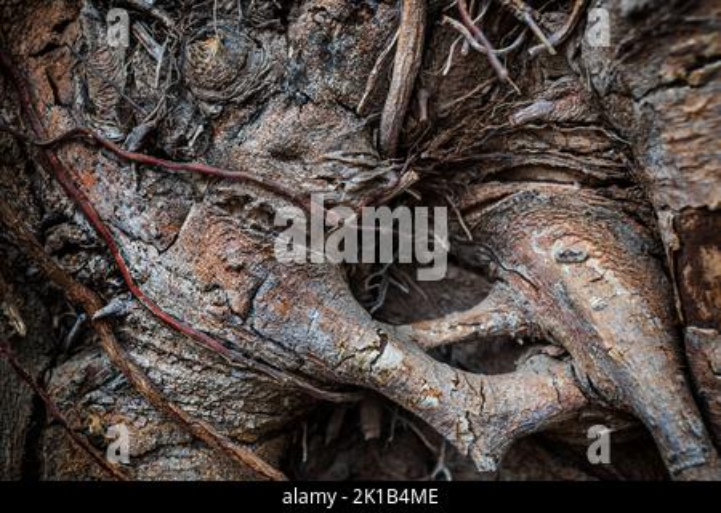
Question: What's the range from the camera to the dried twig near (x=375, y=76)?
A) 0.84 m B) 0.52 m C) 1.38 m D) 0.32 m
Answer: A

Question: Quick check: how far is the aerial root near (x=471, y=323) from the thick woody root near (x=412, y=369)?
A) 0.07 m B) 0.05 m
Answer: A

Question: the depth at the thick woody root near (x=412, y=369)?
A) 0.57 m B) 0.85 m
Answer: B

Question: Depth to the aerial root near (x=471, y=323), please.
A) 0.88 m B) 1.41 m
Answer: A

